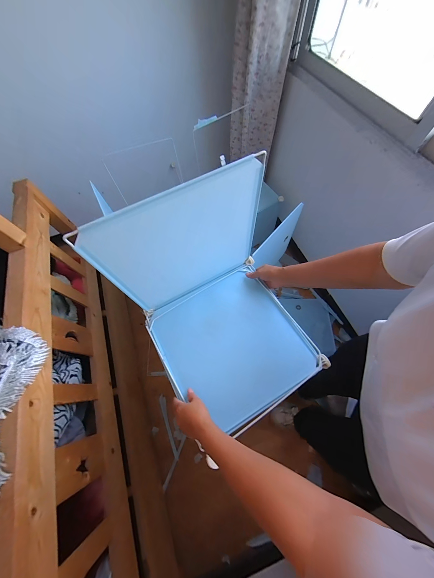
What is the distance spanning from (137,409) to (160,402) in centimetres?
14.3

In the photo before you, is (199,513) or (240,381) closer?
(240,381)

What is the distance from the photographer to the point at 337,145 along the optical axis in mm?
854

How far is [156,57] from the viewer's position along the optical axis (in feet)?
3.018

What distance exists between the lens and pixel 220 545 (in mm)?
912

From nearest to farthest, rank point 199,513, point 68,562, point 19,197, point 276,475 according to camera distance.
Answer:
point 276,475, point 68,562, point 19,197, point 199,513

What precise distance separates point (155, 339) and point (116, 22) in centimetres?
120.8

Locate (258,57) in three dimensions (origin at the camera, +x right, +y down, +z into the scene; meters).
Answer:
(0.172, -0.959, 0.852)

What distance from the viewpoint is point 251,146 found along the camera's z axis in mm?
1254

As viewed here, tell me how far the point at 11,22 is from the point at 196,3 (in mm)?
805

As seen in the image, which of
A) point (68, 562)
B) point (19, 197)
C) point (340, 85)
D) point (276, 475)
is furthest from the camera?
point (19, 197)

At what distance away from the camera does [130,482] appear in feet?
2.809

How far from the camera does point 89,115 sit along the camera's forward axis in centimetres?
116.7

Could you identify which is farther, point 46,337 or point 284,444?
point 284,444

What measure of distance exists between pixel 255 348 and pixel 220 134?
118.8cm

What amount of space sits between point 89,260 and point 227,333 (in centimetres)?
40.7

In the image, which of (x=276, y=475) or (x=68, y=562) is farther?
(x=68, y=562)

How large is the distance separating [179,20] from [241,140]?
1.769 feet

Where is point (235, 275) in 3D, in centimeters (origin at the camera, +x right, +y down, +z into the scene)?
(5.9, -4.4, 64.6)

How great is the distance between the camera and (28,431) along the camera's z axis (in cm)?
48.4

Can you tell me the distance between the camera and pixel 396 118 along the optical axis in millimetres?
598

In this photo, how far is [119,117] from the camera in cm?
118.5

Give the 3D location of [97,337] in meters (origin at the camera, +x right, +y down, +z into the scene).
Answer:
(-0.542, 0.221, 0.930)
